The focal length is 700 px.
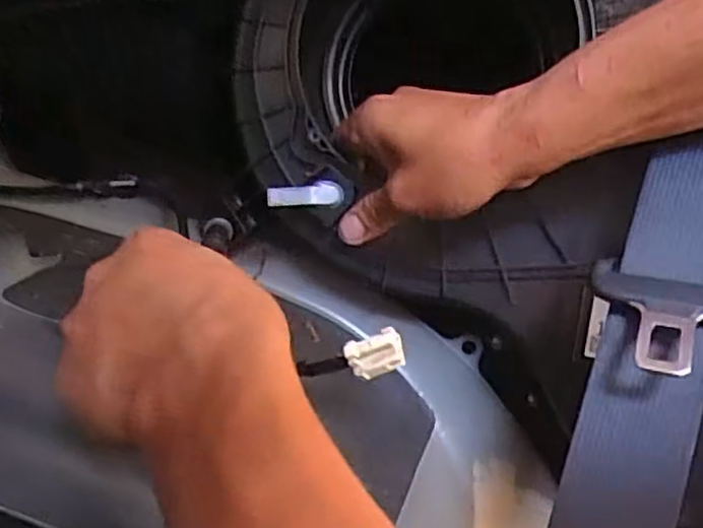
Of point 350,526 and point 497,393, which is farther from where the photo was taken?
point 497,393

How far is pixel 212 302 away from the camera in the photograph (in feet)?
0.743

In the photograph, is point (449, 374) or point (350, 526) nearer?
point (350, 526)

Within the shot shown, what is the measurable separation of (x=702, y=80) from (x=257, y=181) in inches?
9.71

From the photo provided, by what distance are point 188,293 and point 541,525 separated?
320 millimetres

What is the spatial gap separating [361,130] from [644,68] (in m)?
0.145

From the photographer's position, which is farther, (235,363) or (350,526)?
(235,363)

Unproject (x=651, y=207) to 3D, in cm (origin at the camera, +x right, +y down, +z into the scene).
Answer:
(14.7, -2.8, 34.2)

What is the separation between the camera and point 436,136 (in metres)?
0.352

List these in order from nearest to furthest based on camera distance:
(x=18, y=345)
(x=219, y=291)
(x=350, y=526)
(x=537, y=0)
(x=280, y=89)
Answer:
1. (x=350, y=526)
2. (x=219, y=291)
3. (x=18, y=345)
4. (x=280, y=89)
5. (x=537, y=0)

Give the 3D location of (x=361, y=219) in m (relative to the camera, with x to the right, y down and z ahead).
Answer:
(0.006, -0.026, 0.404)

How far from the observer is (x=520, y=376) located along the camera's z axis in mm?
447

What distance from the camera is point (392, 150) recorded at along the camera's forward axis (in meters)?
0.369

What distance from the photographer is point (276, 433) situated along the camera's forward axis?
0.164 meters

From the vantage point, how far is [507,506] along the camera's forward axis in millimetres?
449

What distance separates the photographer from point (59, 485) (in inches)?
11.93

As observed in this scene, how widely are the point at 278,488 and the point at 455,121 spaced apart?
0.799ft

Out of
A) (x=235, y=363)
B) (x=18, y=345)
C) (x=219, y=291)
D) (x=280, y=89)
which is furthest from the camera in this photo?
(x=280, y=89)

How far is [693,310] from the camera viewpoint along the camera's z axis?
11.88 inches

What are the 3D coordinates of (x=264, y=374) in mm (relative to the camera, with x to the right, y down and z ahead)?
(-23, 30, 188)

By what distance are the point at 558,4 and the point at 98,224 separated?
0.342 meters

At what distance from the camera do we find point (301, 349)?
0.453 meters

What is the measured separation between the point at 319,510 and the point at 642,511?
0.211 metres
